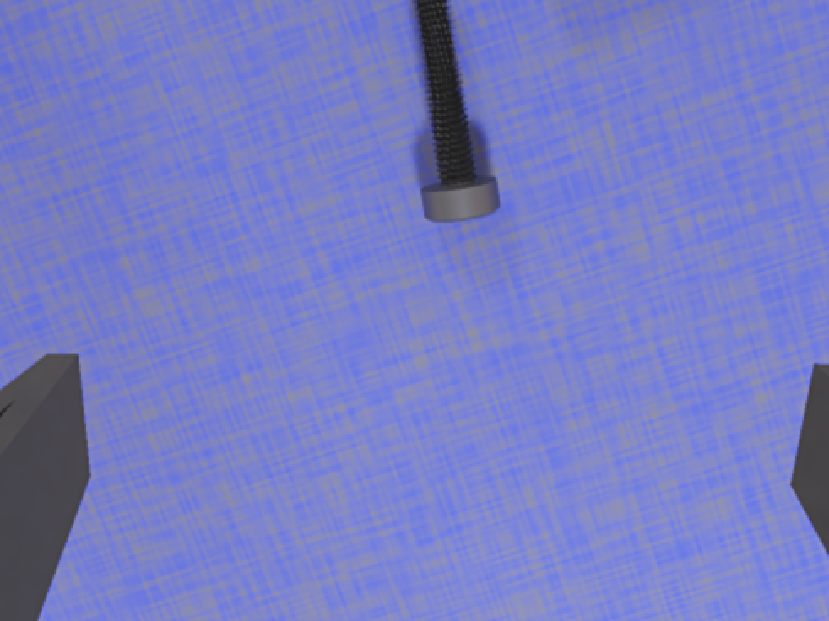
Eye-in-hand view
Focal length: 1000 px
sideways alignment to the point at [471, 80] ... right by 2 cm
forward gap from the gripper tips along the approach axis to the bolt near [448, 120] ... 17 cm
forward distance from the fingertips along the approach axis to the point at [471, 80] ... 19 cm
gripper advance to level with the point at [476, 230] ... 18 cm
